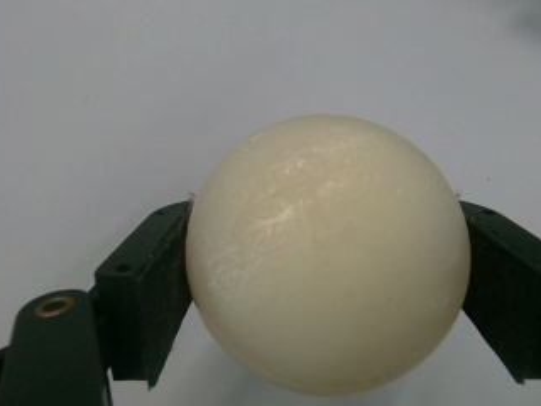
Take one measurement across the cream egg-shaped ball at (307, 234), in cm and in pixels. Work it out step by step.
True size ≈ 6.0 cm
Edges: (228, 155), (427, 354)
Apparent size = √((427 − 228)² + (354 − 155)²) = 281 px
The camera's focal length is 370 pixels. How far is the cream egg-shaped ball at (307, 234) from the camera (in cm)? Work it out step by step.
Distance = focal length × true size ÷ apparent size = 370 × 6.0 ÷ 281 = 7.9 cm
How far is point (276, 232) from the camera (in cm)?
7.3
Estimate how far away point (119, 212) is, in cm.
18.0
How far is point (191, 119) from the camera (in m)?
0.204
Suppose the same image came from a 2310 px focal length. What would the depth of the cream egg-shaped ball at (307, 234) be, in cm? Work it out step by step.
Distance = focal length × true size ÷ apparent size = 2310 × 6.0 ÷ 281 = 49.3 cm
